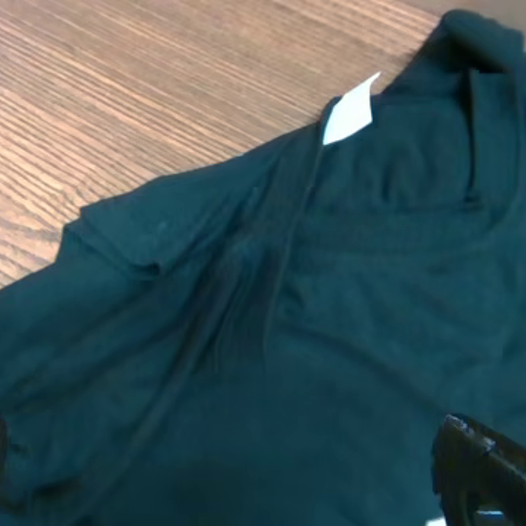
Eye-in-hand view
The fabric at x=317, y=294, relative to the gripper: left side or right side?
right
Advance the TCP 7 centimetres along its approach direction: would it remain short of the fabric? True or false?
true
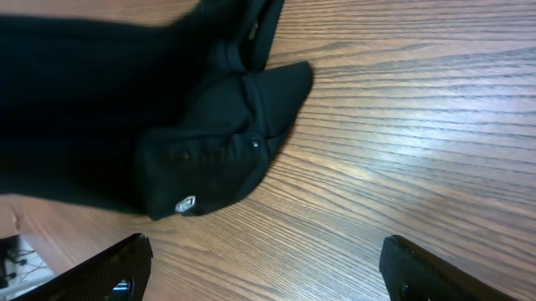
The fabric at x=203, y=116, relative to the gripper: left side or right side?
left
Advance the TCP 12 centimetres along its approach direction: would it remain short of the fabric at x=203, y=116? True or false?
true
